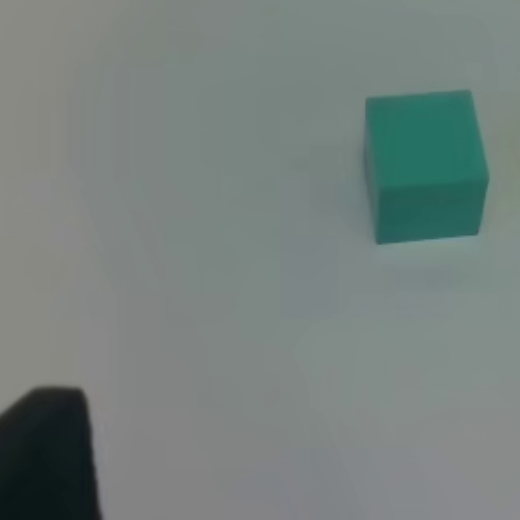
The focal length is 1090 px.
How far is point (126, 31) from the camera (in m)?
0.47
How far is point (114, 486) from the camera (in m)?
0.34
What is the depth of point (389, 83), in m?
0.46
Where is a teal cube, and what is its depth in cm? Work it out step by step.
Position in the image: (425, 166)
Edge pixels: (420, 95), (433, 238)
Apparent span = sqrt((433 - 420)^2 + (238 - 95)^2) = 144 px
Real span: about 5.3 cm
Depth = focal length * real span / apparent span = 1090 * 5.3 / 144 = 40.1 cm
